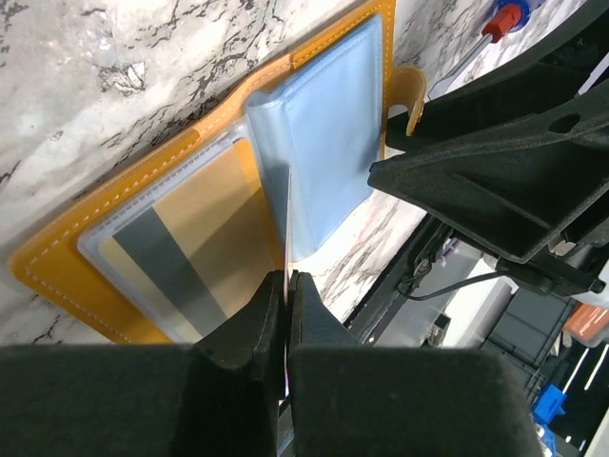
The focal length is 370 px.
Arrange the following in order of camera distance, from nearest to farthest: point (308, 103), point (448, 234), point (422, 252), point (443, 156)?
point (308, 103) < point (443, 156) < point (422, 252) < point (448, 234)

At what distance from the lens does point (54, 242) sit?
0.297 feet

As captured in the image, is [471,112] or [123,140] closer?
[123,140]

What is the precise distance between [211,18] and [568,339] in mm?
2808

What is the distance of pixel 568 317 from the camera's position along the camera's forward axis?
214.6 cm

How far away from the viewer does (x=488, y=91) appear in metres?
0.17

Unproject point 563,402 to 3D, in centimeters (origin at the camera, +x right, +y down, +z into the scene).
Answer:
(159.6, 105.4, 229.8)

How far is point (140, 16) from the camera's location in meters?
0.09

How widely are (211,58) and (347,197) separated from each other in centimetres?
9.9

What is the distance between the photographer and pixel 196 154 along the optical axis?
108mm

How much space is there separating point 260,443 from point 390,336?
474mm

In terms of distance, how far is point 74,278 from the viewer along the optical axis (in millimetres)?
99

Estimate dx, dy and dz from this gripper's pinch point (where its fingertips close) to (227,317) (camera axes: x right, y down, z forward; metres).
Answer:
(-0.028, 0.018, 0.013)

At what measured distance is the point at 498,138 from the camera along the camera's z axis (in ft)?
0.48

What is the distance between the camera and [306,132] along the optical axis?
13.5 centimetres

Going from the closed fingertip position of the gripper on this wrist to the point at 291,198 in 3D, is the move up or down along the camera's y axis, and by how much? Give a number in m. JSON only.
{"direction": "up", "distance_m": 0.032}

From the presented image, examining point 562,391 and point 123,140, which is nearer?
point 123,140

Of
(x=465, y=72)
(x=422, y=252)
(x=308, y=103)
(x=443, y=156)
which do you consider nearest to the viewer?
(x=308, y=103)

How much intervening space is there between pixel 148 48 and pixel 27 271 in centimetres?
6.2

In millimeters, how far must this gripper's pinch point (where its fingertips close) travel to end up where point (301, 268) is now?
67

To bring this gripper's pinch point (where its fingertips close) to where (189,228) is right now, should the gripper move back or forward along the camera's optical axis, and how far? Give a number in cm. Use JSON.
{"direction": "back", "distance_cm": 3.1}

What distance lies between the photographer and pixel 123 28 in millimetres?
86

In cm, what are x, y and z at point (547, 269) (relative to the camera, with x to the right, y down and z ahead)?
(23.0, 3.5, 35.4)

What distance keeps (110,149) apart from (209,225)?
0.04 meters

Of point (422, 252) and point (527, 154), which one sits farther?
point (422, 252)

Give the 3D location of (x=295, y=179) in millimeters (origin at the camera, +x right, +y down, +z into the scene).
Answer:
(-5, -21, 143)

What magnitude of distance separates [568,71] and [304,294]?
0.15m
